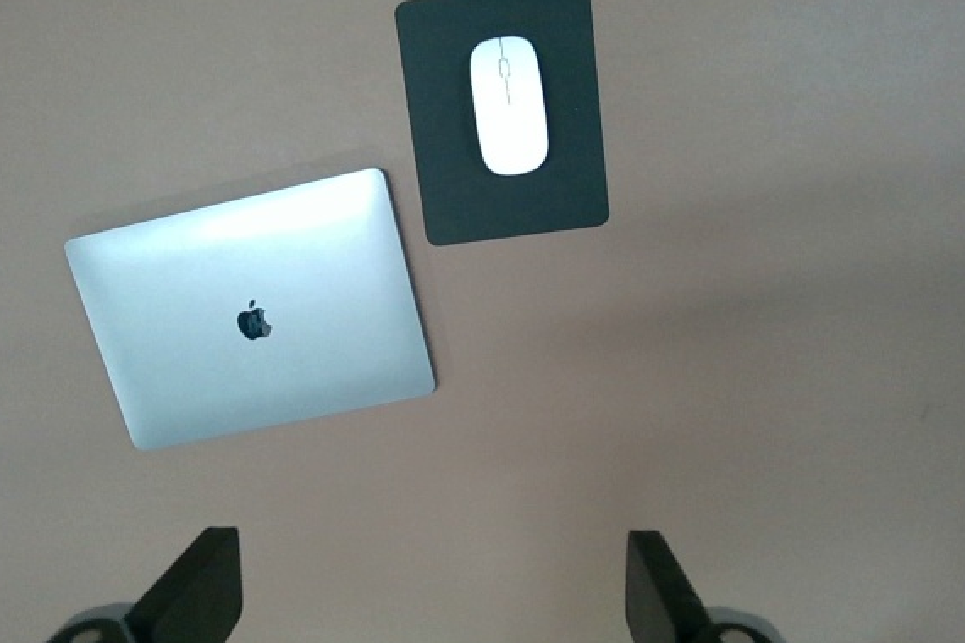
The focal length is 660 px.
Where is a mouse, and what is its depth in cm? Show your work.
Location: (505, 68)
Endpoints: (499, 36), (519, 173)
Span in pixels = √((519 − 499)² + (173 − 36)²) = 138 px
True span ≈ 11.4 cm
Depth = focal length × true span / span in pixels = 660 × 11.4 / 138 = 54.5 cm
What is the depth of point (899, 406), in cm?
61.5
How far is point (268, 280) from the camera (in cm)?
59.8
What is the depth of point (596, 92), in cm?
56.3
